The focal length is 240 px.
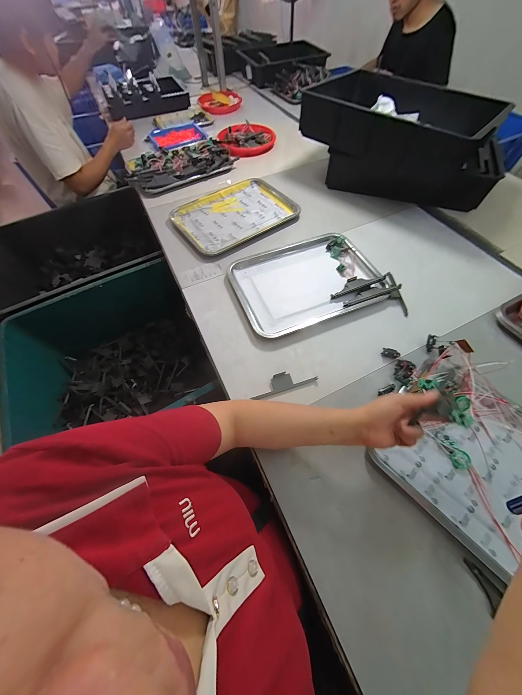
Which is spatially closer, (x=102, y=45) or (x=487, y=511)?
(x=487, y=511)

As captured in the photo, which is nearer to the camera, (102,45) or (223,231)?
(223,231)

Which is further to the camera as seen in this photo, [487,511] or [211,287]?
[211,287]

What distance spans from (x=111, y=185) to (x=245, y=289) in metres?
0.982

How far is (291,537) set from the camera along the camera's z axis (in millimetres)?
355

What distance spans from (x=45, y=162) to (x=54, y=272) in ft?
1.322

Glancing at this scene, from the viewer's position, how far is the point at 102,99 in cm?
109.7

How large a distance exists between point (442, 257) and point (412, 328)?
298 millimetres

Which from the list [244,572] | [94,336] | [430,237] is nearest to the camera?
[244,572]

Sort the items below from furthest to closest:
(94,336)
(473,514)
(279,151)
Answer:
(279,151) → (94,336) → (473,514)

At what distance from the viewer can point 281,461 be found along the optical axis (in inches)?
15.80

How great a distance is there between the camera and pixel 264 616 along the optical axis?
216 mm

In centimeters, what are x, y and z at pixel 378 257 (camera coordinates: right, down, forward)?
(32.4, -24.8, 65.3)

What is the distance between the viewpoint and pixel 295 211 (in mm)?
725

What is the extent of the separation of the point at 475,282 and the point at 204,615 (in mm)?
815

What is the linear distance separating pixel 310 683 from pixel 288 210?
3.073 ft

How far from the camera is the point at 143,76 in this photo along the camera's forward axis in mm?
1208

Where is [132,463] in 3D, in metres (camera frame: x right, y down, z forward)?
(-0.115, 0.104, 0.211)

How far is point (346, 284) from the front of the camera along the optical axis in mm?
586

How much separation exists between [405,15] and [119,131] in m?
1.446

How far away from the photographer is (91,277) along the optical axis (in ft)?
2.424

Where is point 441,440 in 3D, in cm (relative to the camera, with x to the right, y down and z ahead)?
(31.2, 16.0, 40.7)

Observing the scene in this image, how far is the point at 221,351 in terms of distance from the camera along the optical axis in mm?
501
